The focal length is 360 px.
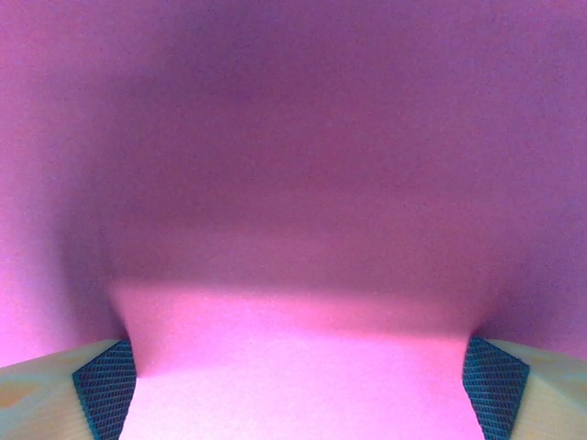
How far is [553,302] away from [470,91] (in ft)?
0.180

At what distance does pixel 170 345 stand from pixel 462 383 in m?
0.077

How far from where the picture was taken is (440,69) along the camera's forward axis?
67 millimetres

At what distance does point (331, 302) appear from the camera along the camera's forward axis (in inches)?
3.36

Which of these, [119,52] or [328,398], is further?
[328,398]

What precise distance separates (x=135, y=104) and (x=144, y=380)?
71mm

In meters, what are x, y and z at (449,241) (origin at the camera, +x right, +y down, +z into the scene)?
(0.034, 0.004, 0.079)

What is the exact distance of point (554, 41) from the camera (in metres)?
0.065

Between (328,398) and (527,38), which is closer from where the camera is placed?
(527,38)

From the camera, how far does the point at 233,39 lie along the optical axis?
2.58 inches

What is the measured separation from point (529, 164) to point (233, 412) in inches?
3.76

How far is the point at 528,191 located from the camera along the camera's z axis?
7.5 cm

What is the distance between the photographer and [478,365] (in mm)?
86

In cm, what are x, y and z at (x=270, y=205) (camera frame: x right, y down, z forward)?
(-0.5, -0.4, 7.7)

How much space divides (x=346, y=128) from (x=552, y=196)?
47 mm

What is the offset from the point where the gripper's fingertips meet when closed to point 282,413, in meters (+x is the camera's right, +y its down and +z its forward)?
(-0.005, 0.018, 0.006)

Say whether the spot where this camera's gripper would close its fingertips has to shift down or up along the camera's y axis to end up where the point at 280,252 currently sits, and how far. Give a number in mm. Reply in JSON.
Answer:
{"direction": "up", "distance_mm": 28}

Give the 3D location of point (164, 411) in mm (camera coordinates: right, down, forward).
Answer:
(-36, 52, 99)

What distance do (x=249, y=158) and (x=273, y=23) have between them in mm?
25

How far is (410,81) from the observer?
68 mm

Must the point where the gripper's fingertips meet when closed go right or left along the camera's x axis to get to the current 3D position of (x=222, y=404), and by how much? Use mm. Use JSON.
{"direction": "left", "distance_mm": 21}

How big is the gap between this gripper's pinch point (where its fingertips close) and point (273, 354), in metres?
0.007

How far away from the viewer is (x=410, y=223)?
78mm

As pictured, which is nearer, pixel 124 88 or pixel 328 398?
pixel 124 88

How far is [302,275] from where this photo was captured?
0.083m
